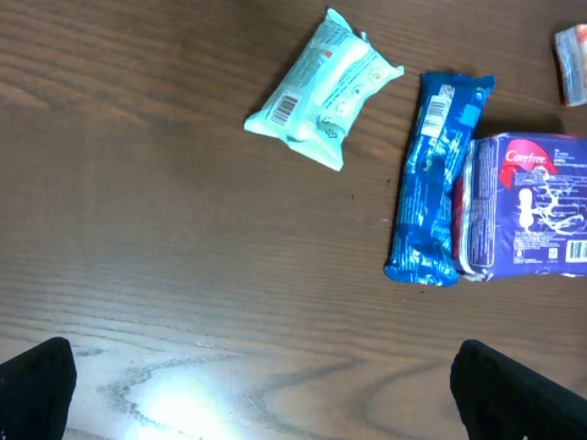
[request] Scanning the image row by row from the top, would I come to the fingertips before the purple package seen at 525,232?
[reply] no
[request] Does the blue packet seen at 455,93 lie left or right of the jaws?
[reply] right
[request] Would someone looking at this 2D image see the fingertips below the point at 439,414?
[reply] no
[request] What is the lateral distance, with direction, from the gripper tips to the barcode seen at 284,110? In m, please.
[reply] right by 0.018
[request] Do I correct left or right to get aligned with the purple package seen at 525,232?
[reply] right
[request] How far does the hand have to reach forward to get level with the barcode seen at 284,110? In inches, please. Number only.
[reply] 9.7
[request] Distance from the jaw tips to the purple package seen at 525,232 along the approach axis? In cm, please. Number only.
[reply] 21.8
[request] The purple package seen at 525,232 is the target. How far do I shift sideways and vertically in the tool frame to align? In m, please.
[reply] right by 0.218, down by 0.080
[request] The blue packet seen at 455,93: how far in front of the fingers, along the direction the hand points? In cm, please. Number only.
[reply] 28.6
